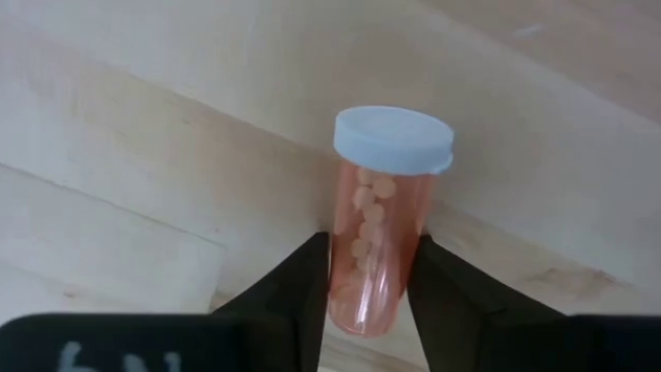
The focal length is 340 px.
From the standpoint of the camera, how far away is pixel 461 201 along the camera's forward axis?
0.101 metres

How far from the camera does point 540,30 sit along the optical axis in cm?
7.9

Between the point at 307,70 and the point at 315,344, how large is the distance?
69mm

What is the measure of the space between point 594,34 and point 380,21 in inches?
1.97

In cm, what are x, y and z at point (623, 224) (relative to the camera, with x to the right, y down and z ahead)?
(8.8, 1.2, 9.9)

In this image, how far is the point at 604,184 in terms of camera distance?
0.094 m

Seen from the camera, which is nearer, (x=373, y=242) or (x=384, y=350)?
(x=373, y=242)

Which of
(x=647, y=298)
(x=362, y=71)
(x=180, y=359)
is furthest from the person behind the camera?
(x=647, y=298)

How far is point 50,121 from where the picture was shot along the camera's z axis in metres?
0.102

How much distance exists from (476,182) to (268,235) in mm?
67

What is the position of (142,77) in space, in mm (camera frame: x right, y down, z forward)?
(-51, -30, 93)

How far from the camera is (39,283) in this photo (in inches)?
5.28

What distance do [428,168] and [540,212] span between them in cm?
4.9

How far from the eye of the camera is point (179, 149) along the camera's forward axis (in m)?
0.102

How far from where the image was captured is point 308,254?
87 mm

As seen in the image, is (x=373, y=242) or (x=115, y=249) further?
(x=115, y=249)

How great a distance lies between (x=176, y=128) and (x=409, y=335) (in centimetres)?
10.9

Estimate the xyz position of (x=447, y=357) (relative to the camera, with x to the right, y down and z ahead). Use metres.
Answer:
(0.026, 0.037, 0.073)

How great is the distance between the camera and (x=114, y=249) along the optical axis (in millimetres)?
122

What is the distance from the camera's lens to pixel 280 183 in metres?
0.104

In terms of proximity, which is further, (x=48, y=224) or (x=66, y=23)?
(x=48, y=224)

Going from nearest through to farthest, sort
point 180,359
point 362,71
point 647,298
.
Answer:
point 180,359
point 362,71
point 647,298
